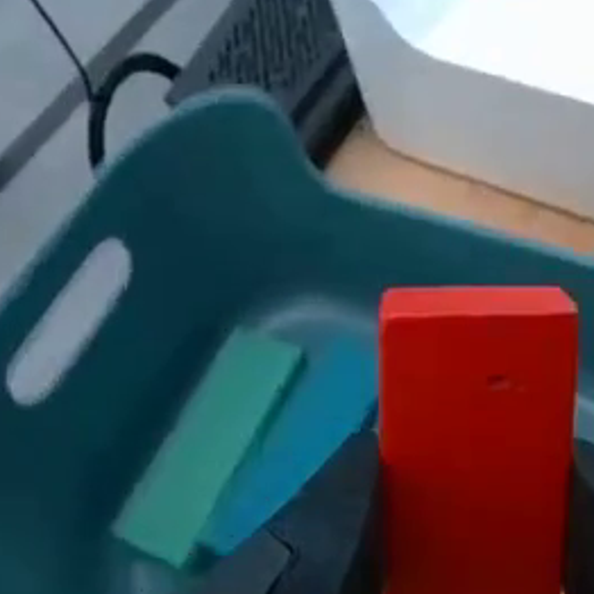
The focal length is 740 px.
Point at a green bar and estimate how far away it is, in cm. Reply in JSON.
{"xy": [209, 443], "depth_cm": 21.6}
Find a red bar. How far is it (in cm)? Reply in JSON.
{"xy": [479, 484], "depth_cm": 9.4}
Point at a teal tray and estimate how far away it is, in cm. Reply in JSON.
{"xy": [12, 504], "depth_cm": 17.6}
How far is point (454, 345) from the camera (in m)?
0.090
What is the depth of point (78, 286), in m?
0.185
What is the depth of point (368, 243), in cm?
22.1
